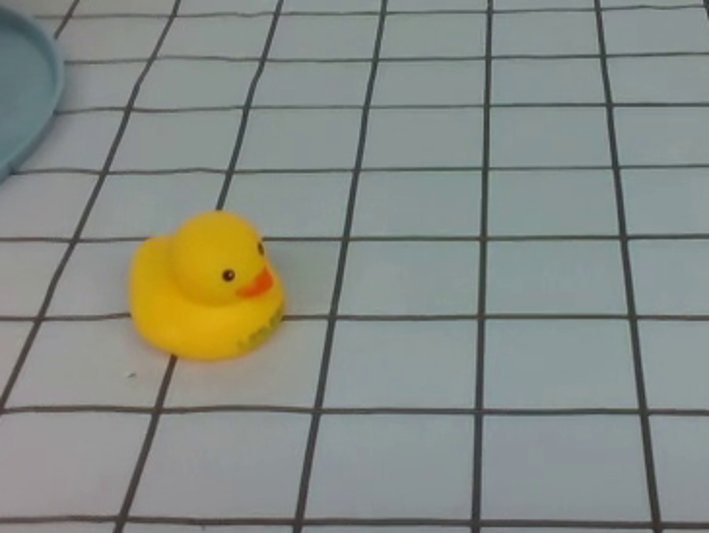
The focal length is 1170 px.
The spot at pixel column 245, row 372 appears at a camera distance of 30.5 cm.
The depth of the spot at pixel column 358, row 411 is 29.3 cm.
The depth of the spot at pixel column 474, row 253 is 33.2 cm.
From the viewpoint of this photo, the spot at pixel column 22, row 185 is 36.7 cm away.
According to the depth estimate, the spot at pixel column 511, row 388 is 29.5 cm from the camera.
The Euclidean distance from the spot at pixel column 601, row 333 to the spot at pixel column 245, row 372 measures 9.3 cm.
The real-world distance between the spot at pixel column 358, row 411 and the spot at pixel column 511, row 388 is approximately 3.9 cm.
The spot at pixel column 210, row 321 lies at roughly 30.1 cm from the camera.
